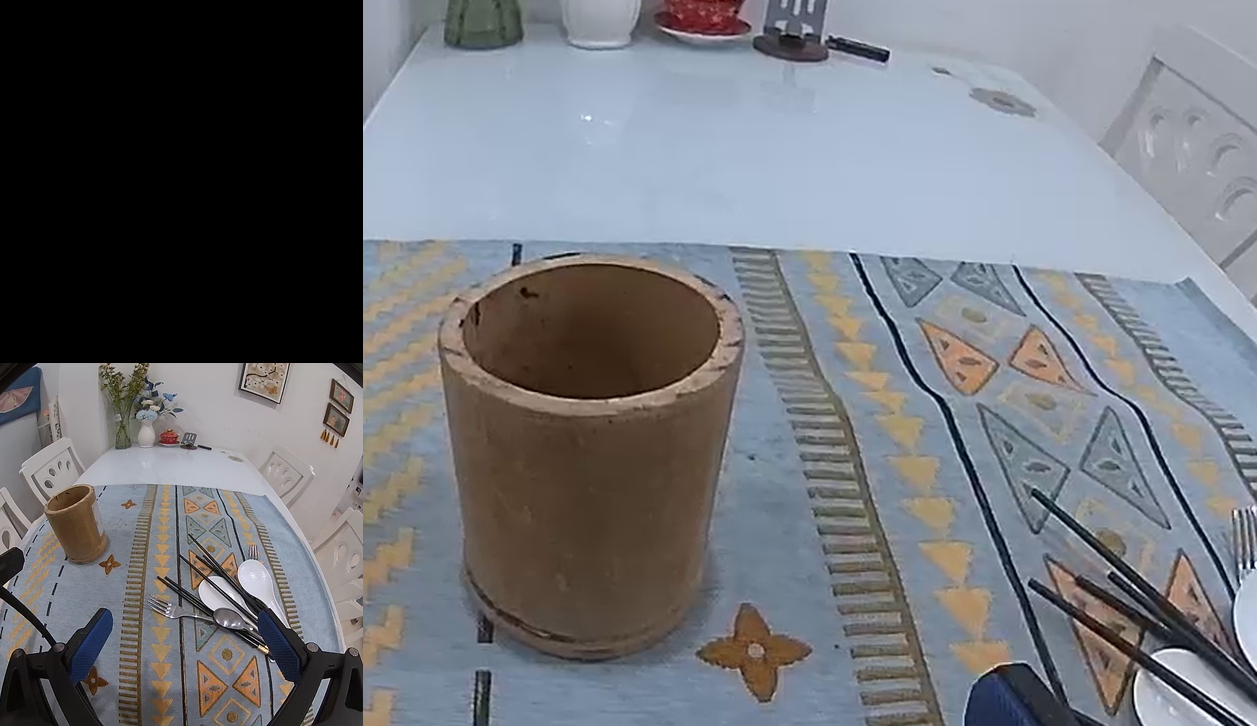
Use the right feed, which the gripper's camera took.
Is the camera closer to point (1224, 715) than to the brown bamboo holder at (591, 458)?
no

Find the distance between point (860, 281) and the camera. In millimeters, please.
564mm

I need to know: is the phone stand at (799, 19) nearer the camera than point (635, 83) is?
no

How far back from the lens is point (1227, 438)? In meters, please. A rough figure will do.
0.49m

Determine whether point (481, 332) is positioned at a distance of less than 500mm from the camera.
yes

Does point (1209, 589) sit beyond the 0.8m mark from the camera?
no

